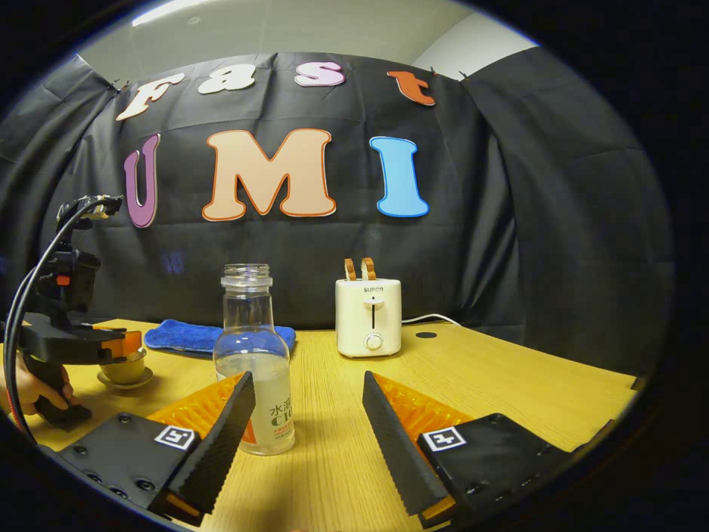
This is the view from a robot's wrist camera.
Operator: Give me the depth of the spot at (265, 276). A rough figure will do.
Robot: approx. 17 cm
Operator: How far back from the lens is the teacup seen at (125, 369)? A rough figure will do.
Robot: approx. 19 cm
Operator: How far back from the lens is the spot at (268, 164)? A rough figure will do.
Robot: approx. 60 cm
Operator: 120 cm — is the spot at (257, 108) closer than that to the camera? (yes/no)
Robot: yes
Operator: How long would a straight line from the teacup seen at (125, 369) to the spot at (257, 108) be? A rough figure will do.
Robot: approx. 85 cm
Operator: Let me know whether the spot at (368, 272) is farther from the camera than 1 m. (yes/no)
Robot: no
